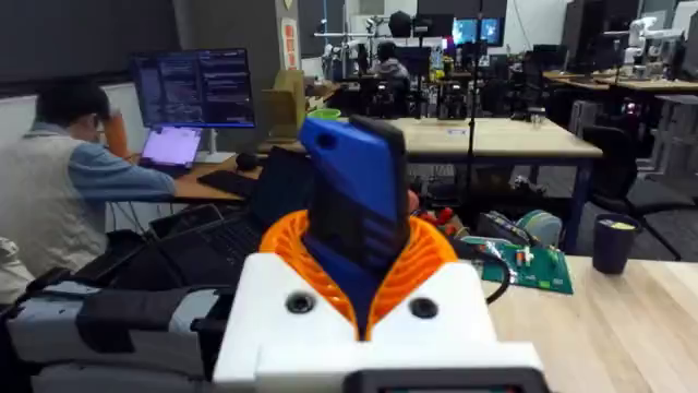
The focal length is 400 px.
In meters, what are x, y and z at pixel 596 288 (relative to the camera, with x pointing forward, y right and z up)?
(0.708, 0.430, -0.174)

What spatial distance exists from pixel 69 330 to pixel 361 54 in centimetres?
474.6

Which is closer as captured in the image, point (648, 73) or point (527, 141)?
point (527, 141)

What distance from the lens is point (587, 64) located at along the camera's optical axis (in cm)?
503.8

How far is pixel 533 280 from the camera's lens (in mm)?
737

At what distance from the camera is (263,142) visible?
2.273m

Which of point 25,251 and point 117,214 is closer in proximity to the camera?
point 25,251

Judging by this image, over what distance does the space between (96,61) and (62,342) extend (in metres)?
2.399

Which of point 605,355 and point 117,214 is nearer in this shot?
point 605,355

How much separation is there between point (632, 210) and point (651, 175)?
54.94 inches

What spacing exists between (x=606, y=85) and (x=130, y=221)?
4.346 meters

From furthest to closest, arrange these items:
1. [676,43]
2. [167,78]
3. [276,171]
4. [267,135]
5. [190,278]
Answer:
[676,43] → [267,135] → [167,78] → [276,171] → [190,278]

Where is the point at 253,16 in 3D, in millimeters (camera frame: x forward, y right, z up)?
(2637, -662, 1151)

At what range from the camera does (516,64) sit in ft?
18.043

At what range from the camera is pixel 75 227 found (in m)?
1.454

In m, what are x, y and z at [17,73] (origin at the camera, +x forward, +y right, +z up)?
(1.806, -1.522, 0.532)

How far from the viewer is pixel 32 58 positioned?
74.01 inches

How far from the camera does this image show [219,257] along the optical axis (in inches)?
38.40

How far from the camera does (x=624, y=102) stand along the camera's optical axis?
3854 millimetres

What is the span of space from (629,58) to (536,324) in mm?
4897

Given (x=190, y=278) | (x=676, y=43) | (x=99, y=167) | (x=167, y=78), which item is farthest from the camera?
(x=676, y=43)

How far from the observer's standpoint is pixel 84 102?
60.38 inches

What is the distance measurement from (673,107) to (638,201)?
59.17 inches
